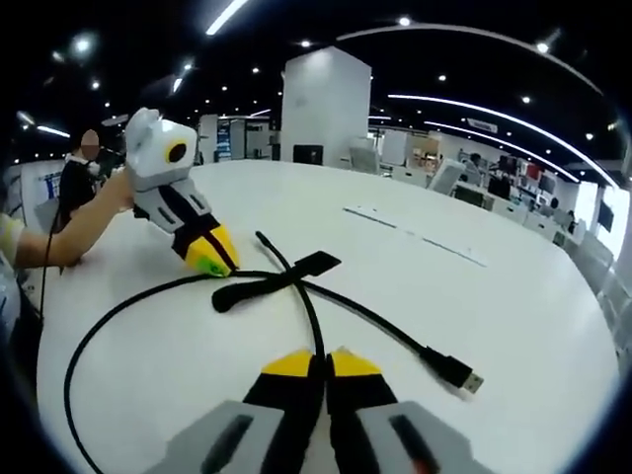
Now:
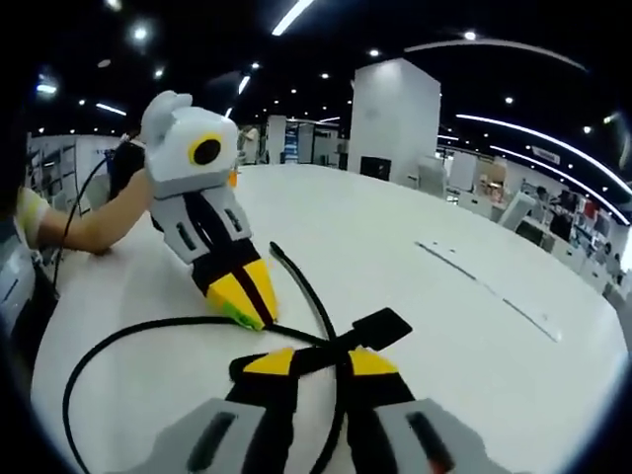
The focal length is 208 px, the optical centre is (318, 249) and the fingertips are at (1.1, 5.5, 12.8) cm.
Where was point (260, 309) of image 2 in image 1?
[226, 260]
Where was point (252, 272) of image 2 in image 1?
[217, 234]
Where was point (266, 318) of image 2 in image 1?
[231, 266]
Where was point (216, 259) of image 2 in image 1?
[190, 228]
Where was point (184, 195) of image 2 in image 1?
[158, 187]
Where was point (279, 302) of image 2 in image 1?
[239, 255]
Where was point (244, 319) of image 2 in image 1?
[215, 269]
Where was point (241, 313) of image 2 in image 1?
[213, 263]
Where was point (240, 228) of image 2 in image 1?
[203, 207]
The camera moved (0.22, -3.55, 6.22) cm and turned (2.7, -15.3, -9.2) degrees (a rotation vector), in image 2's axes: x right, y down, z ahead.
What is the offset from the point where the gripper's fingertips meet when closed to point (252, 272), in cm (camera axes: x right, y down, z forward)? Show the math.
In image 1: (217, 234)
Lens distortion: too large to triangulate
Depth ~ 15.1 cm
Right of the camera ~ -5.0 cm
Down from the camera ~ 1.7 cm
From the fingertips = (right, down, depth) - fingertips = (-5.0, 1.7, 15.1) - (1.1, 5.5, 12.8) = (-6.1, -3.8, 2.3) cm
Is that point where the fingertips would close? no
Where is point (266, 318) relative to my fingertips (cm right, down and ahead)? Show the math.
In image 1: (231, 266)
Lens distortion: too large to triangulate
Depth ~ 14.6 cm
Right of the camera ~ -3.9 cm
Down from the camera ~ 5.2 cm
From the fingertips = (right, down, depth) - fingertips = (-3.9, 5.2, 14.6) - (1.1, 5.5, 12.8) = (-5.0, -0.3, 1.8) cm
Is that point where the fingertips would close? no
